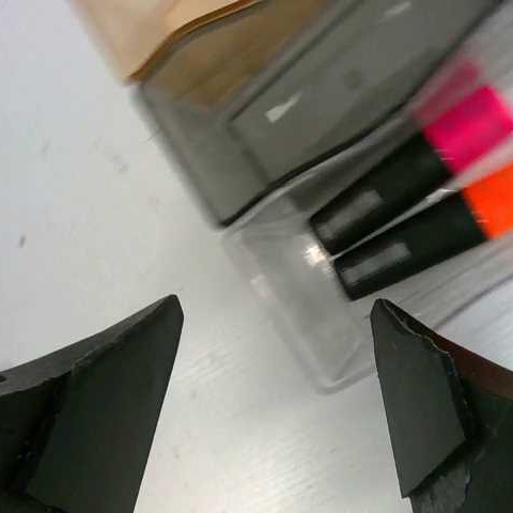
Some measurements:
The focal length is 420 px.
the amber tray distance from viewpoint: 183 mm.
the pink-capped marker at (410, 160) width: 26 mm.
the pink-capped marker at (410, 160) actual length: 103 mm.
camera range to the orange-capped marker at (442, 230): 186 mm.
